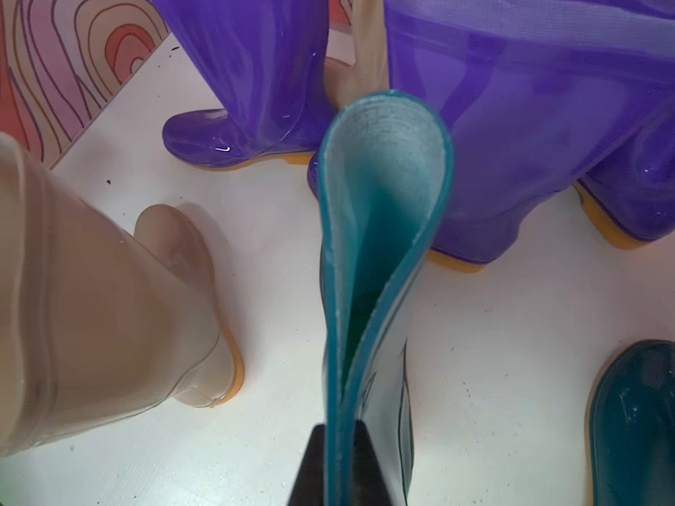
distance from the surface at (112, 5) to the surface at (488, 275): 69.9 cm
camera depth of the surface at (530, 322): 39.4 cm
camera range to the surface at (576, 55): 19.0 cm
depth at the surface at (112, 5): 59.0 cm
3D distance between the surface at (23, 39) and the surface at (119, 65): 14.6 cm
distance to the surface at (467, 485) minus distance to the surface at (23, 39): -15.6 cm
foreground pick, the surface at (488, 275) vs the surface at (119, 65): The surface at (488, 275)
